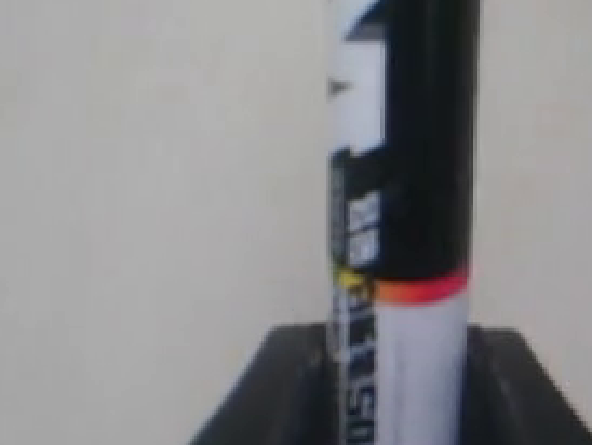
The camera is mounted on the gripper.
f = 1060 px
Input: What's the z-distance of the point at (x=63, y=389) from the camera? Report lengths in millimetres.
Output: Approximately 229 millimetres.
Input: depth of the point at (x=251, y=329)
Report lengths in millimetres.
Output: 206 millimetres from the camera.
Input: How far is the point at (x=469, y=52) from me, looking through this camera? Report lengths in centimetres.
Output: The point at (x=469, y=52) sits about 9 centimetres away.
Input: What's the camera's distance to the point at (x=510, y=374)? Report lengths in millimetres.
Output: It's roughly 103 millimetres from the lens.
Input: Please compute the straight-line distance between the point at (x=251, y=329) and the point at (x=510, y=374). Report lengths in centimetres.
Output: Roughly 11 centimetres.
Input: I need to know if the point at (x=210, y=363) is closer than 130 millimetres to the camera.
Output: No.
